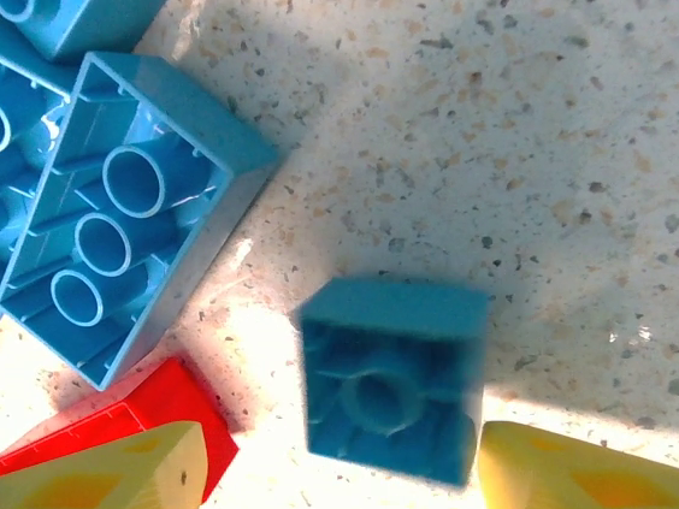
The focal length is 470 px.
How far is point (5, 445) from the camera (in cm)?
16.6
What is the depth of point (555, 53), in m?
0.08
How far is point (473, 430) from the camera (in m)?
0.09
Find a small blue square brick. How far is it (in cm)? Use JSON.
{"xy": [393, 379], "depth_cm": 8.0}
